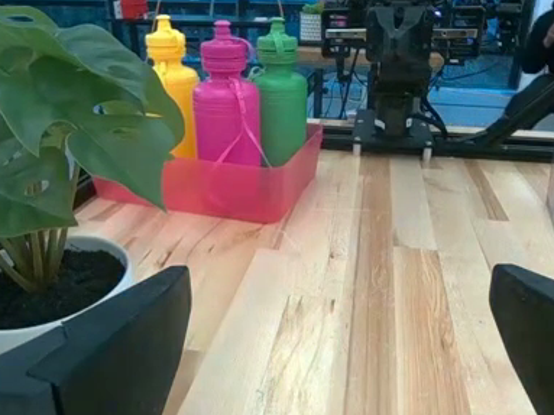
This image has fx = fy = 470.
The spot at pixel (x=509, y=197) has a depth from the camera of 57 centimeters.
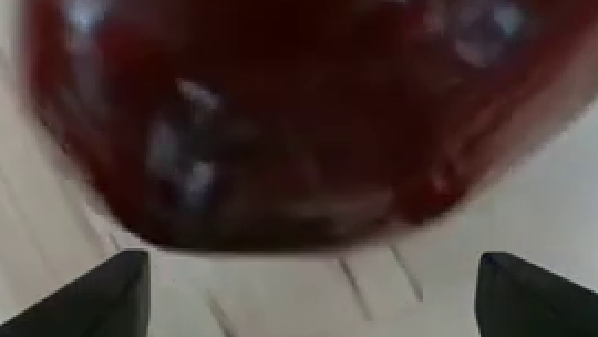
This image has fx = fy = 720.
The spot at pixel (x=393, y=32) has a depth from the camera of 7 centimeters.
